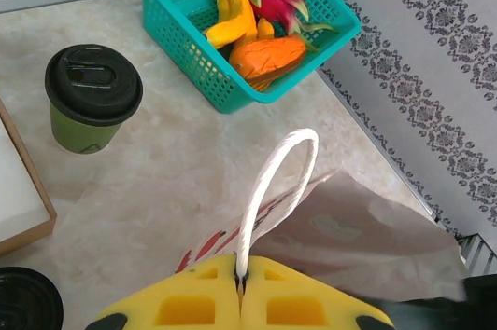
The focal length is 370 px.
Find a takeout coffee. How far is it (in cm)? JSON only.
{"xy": [92, 97], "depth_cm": 32.7}
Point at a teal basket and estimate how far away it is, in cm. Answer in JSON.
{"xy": [199, 65], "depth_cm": 50.4}
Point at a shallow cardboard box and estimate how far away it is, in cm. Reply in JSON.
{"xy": [35, 205], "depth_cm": 34.8}
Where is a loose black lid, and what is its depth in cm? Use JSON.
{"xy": [2, 317], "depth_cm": 30.5}
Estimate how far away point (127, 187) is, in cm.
43.2
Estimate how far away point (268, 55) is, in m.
0.53
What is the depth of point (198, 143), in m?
0.51
